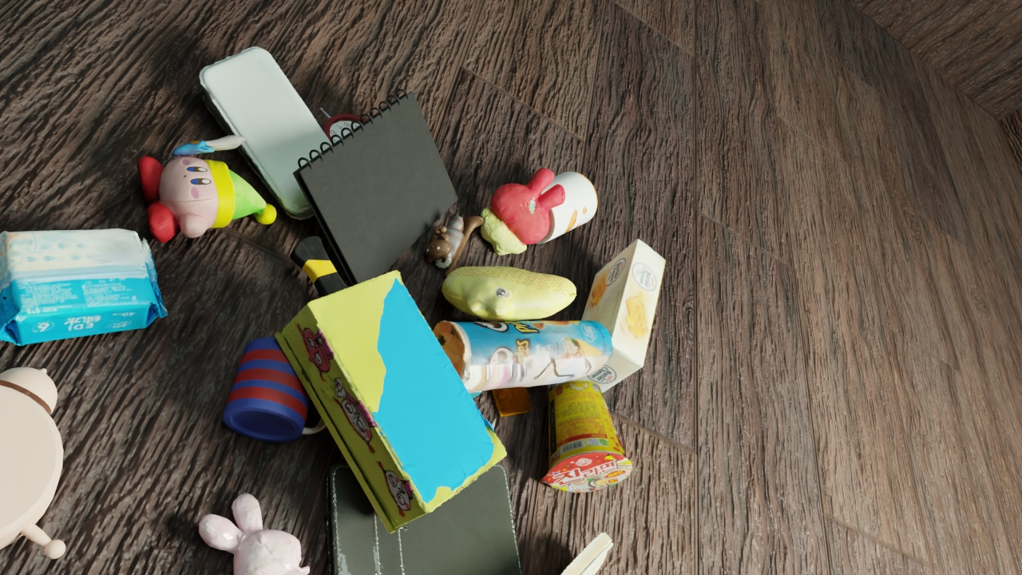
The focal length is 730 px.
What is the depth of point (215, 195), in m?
0.749
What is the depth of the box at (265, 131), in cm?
86.9
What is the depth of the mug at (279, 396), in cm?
72.7
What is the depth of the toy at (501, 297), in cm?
89.6
